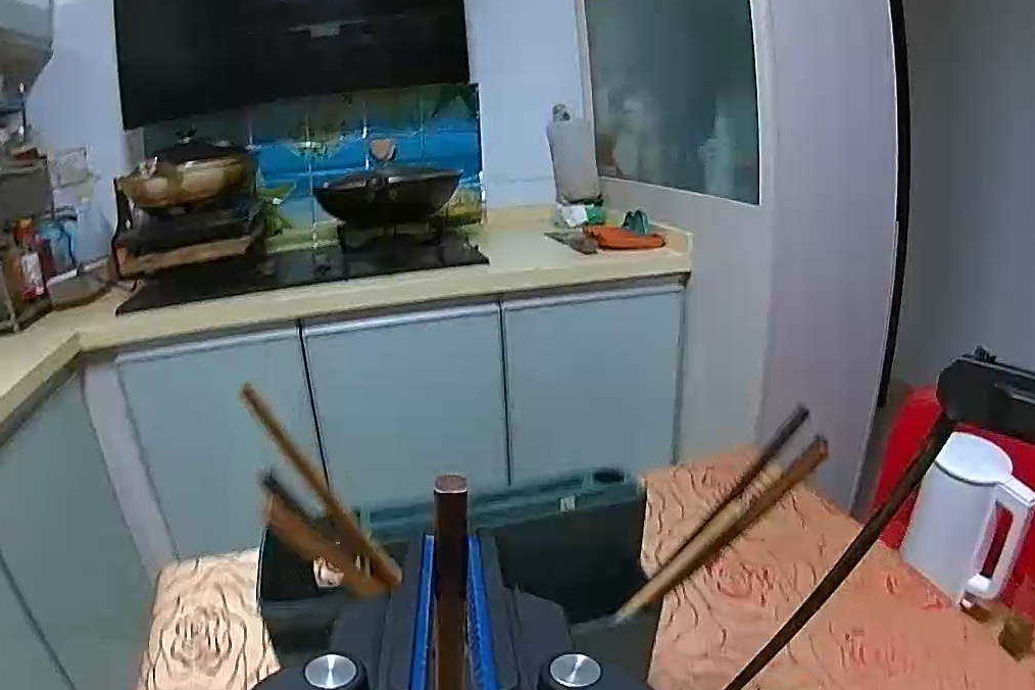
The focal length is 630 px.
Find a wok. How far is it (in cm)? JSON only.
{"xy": [388, 196], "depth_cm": 118.5}
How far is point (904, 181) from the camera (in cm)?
175.9
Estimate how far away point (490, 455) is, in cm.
127.0
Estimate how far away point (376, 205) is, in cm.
121.2
